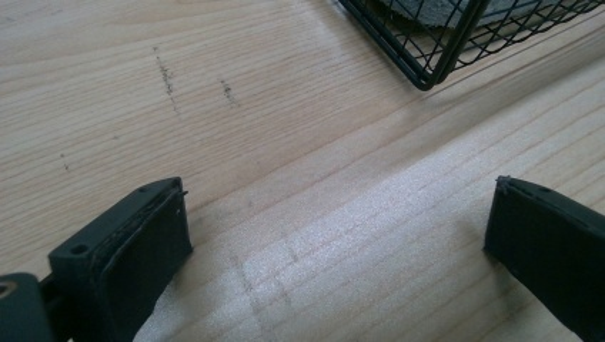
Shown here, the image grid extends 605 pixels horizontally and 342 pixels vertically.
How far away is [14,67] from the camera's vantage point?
132mm

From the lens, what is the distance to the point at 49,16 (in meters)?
0.15

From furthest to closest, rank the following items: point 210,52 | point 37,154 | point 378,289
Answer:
point 210,52 > point 37,154 > point 378,289

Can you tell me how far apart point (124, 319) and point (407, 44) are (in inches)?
5.51

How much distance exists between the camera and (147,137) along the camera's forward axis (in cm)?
11.6

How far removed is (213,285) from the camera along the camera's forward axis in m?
0.09

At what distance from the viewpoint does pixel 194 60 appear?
133mm

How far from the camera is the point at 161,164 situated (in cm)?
11.0

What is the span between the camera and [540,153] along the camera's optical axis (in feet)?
0.36

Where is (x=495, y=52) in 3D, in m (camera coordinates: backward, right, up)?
(-0.128, 0.081, 0.050)

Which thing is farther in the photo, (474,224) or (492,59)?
(492,59)

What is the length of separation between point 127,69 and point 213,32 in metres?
0.04

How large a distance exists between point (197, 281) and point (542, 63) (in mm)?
160

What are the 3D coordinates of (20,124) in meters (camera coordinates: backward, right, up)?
(-0.119, -0.109, 0.018)

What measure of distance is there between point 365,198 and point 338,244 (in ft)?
0.06

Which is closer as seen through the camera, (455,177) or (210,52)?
(455,177)

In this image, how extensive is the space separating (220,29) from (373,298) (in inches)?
5.07

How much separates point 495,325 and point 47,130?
166mm

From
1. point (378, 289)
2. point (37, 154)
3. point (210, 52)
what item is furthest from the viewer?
point (210, 52)

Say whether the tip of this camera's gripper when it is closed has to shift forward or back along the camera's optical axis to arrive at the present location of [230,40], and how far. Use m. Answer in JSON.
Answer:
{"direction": "forward", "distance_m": 0.026}

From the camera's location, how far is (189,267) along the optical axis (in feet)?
0.31

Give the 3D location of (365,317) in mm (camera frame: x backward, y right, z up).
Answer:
(-88, 18, -42)

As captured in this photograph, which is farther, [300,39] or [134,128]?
[300,39]

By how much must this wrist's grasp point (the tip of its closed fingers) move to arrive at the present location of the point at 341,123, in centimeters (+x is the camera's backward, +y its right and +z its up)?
(-0.5, 0.5, 2.5)

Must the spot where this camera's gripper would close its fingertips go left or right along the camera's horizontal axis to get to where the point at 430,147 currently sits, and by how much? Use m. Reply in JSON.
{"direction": "right", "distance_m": 0.036}

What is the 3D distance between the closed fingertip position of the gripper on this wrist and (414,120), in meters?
0.04

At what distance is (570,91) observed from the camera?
12.3cm
